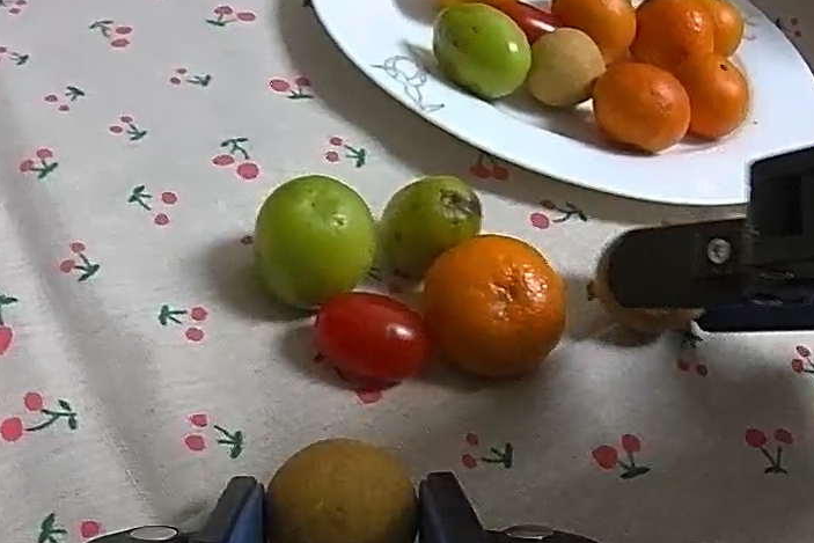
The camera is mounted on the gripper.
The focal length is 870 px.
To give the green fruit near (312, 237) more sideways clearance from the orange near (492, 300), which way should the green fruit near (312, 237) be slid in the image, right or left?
Left.
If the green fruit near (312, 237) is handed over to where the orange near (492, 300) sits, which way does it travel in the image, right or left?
Right.
